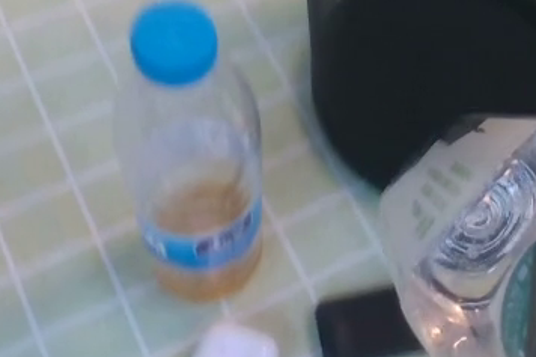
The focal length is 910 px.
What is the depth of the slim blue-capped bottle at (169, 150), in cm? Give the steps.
Actual size ~ 6.2 cm
Edges: (118, 153), (261, 146)
Size in pixels = sqrt((261 - 118)**2 + (153 - 146)**2) = 143 px
Distance = focal length * actual size / size in pixels = 910 * 6.2 / 143 = 39.5 cm
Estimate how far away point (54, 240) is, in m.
0.534
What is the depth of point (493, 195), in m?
0.180
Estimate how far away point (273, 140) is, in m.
0.577
